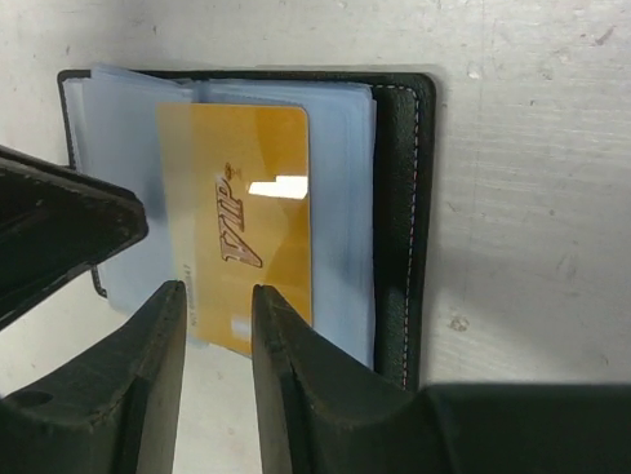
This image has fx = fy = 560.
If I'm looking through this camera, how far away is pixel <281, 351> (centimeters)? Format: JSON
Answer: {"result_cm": 9.6}
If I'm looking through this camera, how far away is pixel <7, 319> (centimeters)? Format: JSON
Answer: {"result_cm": 15.2}
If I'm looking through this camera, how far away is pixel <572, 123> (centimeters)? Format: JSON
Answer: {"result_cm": 13.0}
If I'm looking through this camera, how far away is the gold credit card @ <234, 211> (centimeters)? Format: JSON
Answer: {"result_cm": 17.8}
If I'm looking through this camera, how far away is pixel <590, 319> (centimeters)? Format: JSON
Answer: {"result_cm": 14.2}
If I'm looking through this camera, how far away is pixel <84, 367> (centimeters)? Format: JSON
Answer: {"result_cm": 8.3}
